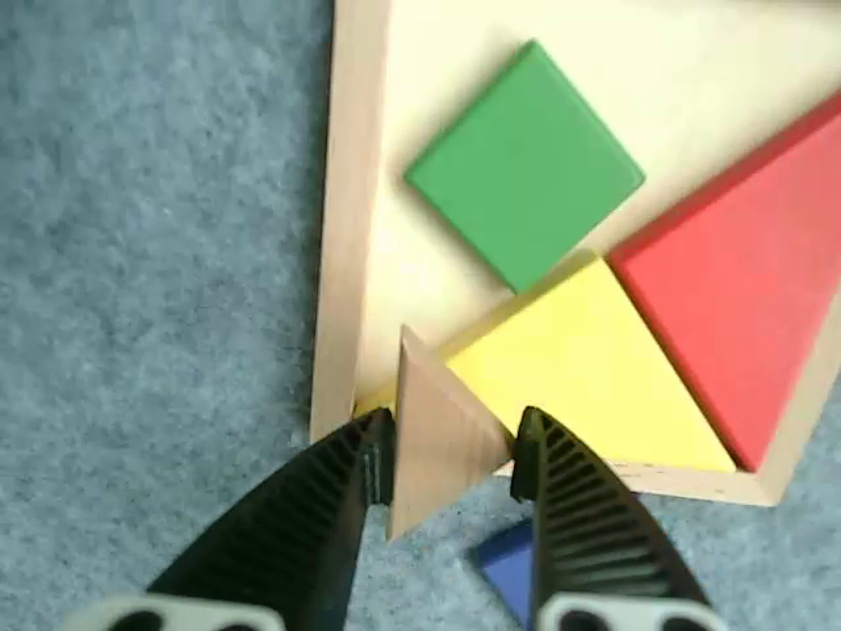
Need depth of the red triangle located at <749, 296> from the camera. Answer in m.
Somewhere near 0.129 metres.
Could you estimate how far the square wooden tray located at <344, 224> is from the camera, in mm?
124 millimetres from the camera.
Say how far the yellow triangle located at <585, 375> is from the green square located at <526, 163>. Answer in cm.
Around 5.0 centimetres, point to point.
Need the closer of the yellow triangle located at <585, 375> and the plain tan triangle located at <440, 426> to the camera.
Looks like the plain tan triangle.
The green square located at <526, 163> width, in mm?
Close to 35 millimetres.
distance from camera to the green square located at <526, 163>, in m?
Roughly 0.118 metres.
